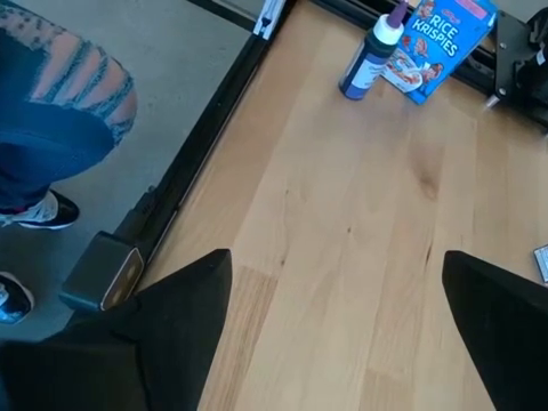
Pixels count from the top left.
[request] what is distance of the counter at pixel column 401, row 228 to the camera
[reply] 369 millimeters
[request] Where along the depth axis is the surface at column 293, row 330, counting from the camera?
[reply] 300 millimeters
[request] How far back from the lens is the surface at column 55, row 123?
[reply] 640 millimeters
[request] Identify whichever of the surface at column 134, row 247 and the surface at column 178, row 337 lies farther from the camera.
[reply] the surface at column 134, row 247
